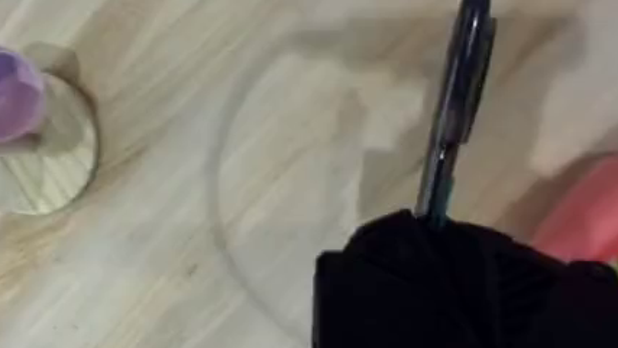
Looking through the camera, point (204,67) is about 350 millimetres away.
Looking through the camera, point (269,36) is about 341 millimetres away.
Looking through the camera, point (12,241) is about 384 millimetres away.
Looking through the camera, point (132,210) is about 366 millimetres away.
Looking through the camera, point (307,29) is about 336 millimetres away.
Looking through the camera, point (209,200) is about 355 millimetres away.
